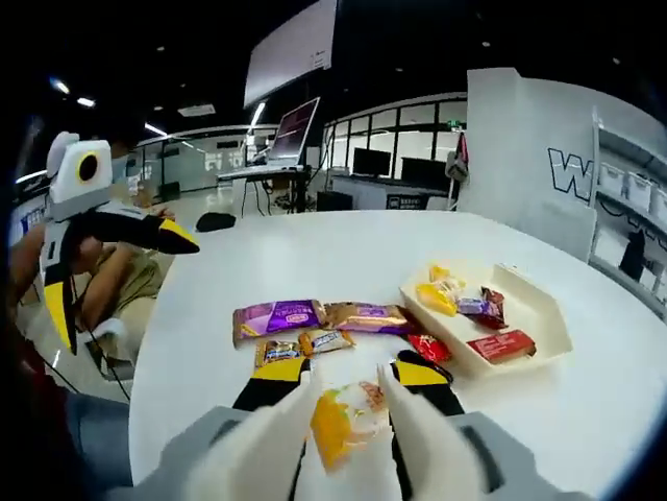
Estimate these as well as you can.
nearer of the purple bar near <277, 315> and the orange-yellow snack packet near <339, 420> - the orange-yellow snack packet
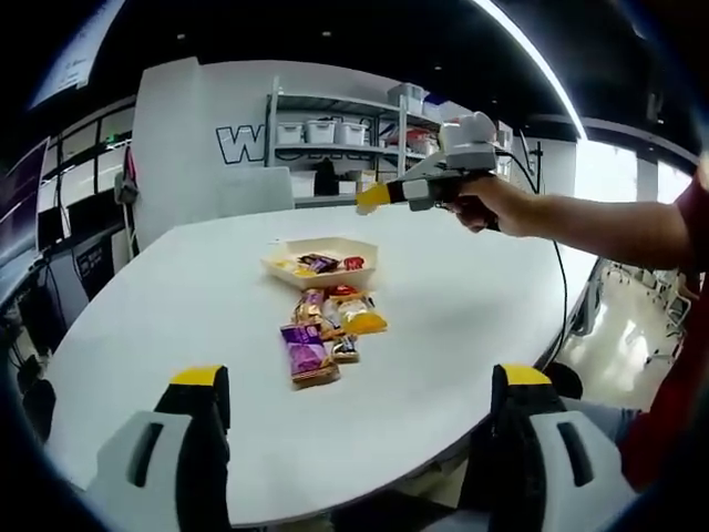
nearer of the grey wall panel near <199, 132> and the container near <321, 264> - the container
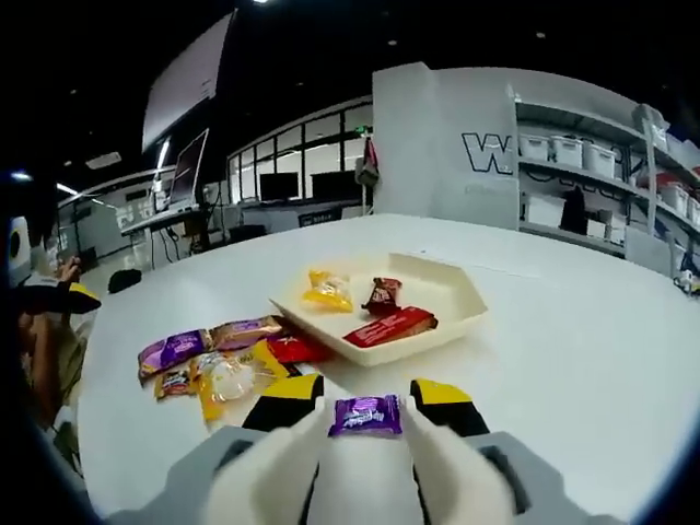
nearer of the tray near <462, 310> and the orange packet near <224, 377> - the orange packet
